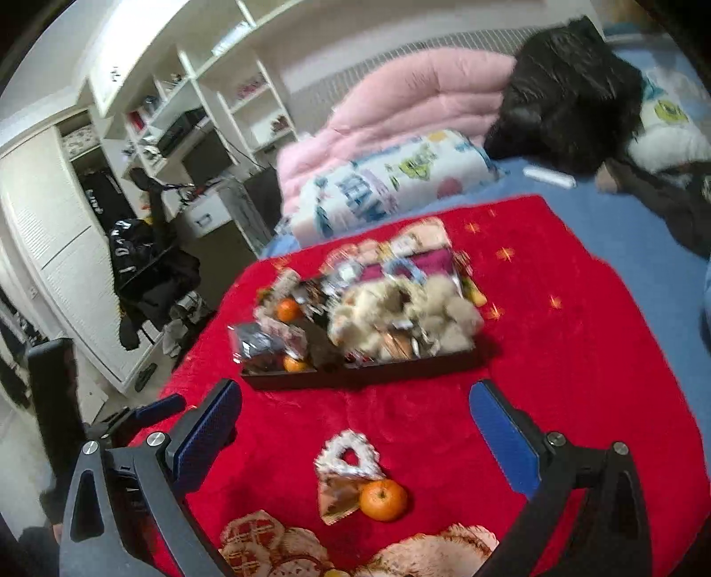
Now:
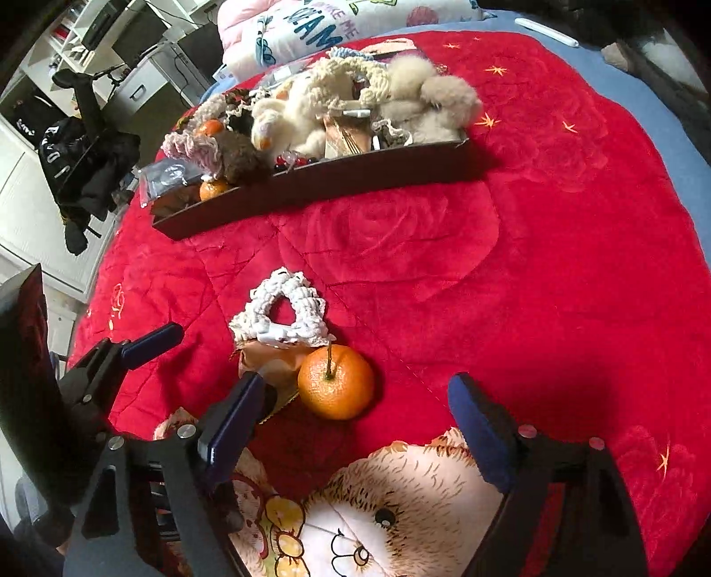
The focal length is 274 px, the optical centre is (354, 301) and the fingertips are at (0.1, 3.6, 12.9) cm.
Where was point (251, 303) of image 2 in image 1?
[328, 450]
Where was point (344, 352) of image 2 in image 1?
[390, 483]
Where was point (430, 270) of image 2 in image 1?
[447, 434]
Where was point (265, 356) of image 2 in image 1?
[342, 484]
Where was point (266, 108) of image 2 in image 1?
[341, 314]
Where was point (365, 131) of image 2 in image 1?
[408, 336]
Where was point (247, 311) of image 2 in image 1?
[325, 455]
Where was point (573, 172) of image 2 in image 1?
[554, 346]
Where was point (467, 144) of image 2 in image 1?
[475, 349]
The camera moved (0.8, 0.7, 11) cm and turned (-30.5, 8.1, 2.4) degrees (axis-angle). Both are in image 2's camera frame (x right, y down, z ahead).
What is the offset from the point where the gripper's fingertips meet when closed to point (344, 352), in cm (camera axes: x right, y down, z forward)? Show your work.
Same point in image 1: (390, 483)
Lens distortion: too large to triangulate
Depth by eye ≈ 13.6 cm
Right of the camera = (x − centre x) × depth ÷ focal length = (344 − 354) × 13.6 ÷ 274 = -0.5 cm
Down from the camera = (y − centre y) × depth ÷ focal length = (352 − 301) × 13.6 ÷ 274 = 2.5 cm
From the fingertips = (right, down, depth) − fingertips = (-0.5, 2.5, 13.6) − (0.1, 3.6, 12.9) = (-0.6, -1.1, 0.7) cm
If I closed now, would that point be between the fingertips? maybe
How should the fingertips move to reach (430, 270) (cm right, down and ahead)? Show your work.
Same point in image 1: (447, 434)
Lens distortion: too large to triangulate
Depth by eye ≈ 15.9 cm
Right of the camera ≈ 4.6 cm
Down from the camera ≈ -1.8 cm
From the fingertips = (right, down, depth) − fingertips = (4.6, -1.8, 15.9) − (0.1, 3.6, 12.9) = (4.5, -5.4, 3.0) cm
If I closed now, would that point be between the fingertips? no
